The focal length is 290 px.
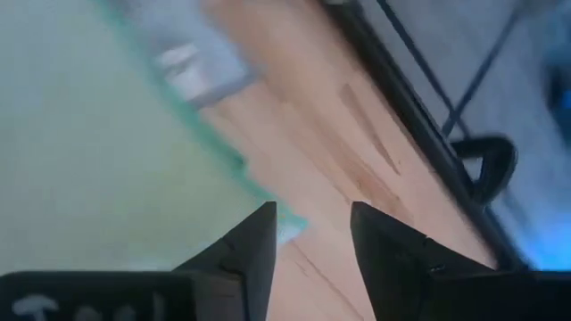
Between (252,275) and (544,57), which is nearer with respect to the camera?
(252,275)

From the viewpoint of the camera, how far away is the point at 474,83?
70.92 inches

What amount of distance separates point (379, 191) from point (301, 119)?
0.103 metres

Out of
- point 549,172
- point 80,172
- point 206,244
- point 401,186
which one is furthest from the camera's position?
point 549,172

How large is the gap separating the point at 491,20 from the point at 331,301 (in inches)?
99.72

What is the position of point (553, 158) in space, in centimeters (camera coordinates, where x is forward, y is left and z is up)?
(215.8, -200.9, 3.0)

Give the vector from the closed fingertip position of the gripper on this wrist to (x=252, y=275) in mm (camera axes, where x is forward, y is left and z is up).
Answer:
(-45, 18, -6)

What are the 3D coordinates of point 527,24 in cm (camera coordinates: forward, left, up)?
(224.1, -188.3, 107.6)

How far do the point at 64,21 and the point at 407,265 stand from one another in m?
0.206

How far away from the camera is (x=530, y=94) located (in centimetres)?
211.8

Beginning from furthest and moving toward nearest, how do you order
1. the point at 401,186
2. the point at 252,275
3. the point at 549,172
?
the point at 549,172 > the point at 401,186 > the point at 252,275

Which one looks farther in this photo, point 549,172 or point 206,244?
point 549,172

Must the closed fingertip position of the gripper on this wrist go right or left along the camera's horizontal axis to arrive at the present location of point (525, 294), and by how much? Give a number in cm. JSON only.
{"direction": "right", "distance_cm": 2.0}

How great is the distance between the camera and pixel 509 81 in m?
2.000

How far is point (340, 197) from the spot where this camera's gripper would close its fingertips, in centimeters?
14.6

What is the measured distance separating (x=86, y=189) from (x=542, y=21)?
3.335m

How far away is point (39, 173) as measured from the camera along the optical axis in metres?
0.156

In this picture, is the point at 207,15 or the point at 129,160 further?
the point at 207,15

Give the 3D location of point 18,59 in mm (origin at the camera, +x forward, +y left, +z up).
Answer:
(150, 140, 54)

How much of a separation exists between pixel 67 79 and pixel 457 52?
82.04 inches

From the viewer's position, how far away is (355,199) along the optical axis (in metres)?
0.258

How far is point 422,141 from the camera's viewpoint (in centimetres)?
30.4

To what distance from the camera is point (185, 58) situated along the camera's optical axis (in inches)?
7.47

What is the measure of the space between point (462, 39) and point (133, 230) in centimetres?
218.9

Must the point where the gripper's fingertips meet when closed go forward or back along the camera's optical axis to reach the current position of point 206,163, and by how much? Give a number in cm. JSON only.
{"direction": "forward", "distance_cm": 9.2}

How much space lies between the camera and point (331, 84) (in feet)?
0.862

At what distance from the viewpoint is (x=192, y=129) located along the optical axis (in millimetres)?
198
